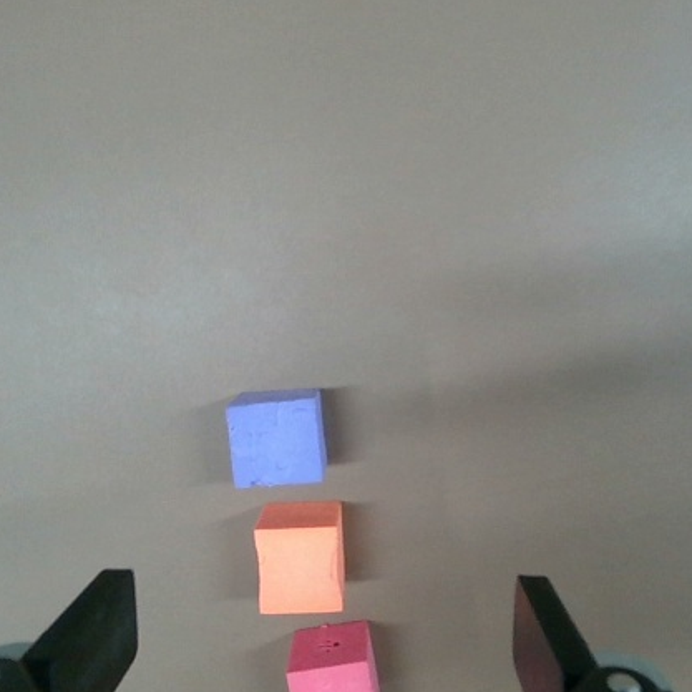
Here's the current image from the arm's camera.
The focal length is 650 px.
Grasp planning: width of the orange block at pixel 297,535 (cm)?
I'd put it at 5.9 cm.
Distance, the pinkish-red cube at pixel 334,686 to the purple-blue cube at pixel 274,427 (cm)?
Estimated: 19.6 cm.
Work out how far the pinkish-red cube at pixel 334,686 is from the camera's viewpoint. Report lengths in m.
That's 0.464 m.
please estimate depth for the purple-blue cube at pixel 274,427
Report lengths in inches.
Roughly 17.4 in from the viewpoint.
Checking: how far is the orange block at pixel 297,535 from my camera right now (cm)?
Maybe 44.8 cm.
